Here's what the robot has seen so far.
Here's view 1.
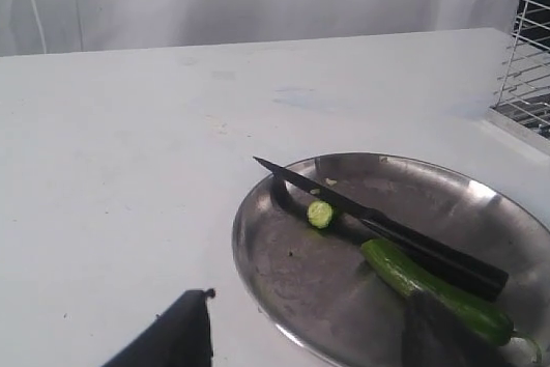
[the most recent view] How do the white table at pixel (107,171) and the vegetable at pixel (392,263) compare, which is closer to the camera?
the vegetable

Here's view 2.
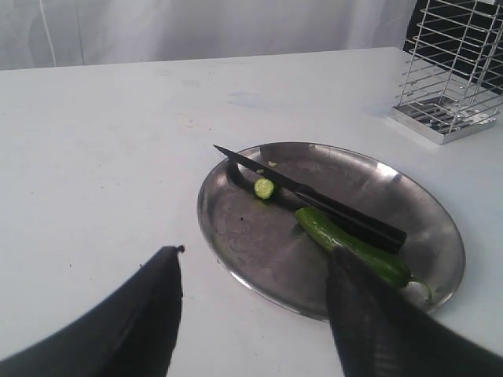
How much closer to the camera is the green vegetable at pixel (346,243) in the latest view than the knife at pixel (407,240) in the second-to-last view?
4.9 centimetres

